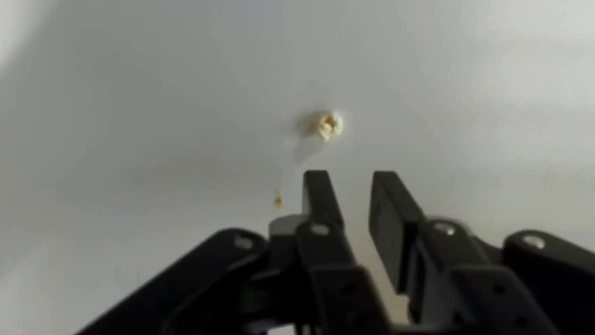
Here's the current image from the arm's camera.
Report the depth value at the point at (113,170). Report lengths in centimetres.

Depth: 18.7 cm.

How far back from the lens is the point at (280,88) (centimetres)?

Roughly 18.9 cm from the viewpoint.

Tell me the distance from the viewpoint to the point at (312,106). Report lengths in centimetres.

19.2 cm or so.

Estimate depth: the point at (469,200). Report lengths in centimetres.

It's about 20.3 cm away.

The point at (275,1) is how far from the camera (centimetres)?

Approximately 18.5 cm.

How far away does the point at (290,119) sit from the point where this was shot (centimetres)?

The depth is 19.1 cm.

Tell me the distance from the viewpoint to the point at (58,88). Report lengths in centimetres.

Looks like 18.1 cm.

What distance is there between the point at (275,1) and the point at (58,88) (centimetres)?

About 8.2 cm.

